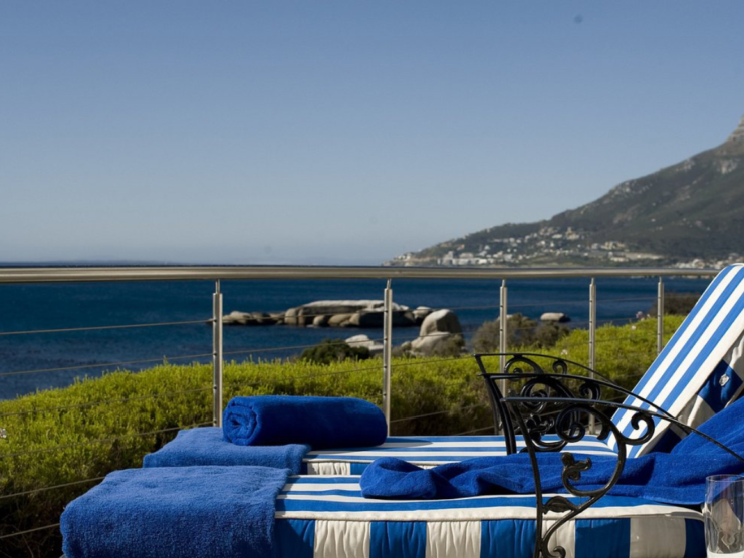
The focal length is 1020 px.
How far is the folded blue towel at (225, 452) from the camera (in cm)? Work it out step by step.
Endpoints: (145, 455), (302, 461)
Real size ≈ 37.1 cm
Size in the image = √((302 - 145)² + (461 - 455)²) = 157 px
Depth = focal length × real size / size in the image = 1020 × 37.1 / 157 = 241.0 cm
